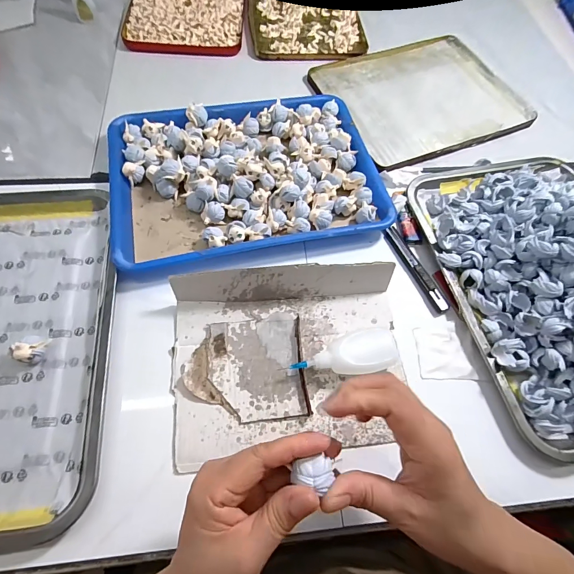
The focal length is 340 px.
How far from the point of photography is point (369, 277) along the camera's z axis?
0.36 metres

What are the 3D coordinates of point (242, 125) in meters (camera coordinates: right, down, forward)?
(-0.062, -0.224, 0.468)

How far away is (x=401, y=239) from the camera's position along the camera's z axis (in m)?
0.42

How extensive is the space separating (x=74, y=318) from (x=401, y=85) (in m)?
0.57

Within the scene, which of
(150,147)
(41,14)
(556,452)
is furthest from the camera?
(41,14)

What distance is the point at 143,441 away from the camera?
0.31 m

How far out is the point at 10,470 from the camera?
0.973ft

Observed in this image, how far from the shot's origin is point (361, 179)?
1.395 ft

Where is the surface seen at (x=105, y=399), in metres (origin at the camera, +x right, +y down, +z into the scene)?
(-0.165, 0.103, 0.307)

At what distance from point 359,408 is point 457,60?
629mm

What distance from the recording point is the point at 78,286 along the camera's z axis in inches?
14.63

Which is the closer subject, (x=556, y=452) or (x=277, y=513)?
(x=277, y=513)

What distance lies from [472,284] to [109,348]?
1.288 feet

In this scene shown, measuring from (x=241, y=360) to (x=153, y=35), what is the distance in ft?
1.83

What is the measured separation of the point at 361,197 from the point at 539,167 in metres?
0.27

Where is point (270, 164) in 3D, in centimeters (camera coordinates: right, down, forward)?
(-2.1, -15.2, 41.9)

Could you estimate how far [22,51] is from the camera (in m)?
0.51

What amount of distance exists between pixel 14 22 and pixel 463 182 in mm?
738

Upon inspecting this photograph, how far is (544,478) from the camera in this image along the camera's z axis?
313 millimetres

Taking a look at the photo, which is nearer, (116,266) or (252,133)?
(116,266)

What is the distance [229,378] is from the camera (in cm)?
33.4

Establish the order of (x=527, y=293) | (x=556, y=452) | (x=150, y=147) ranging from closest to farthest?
1. (x=556, y=452)
2. (x=527, y=293)
3. (x=150, y=147)

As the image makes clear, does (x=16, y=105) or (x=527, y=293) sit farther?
(x=16, y=105)
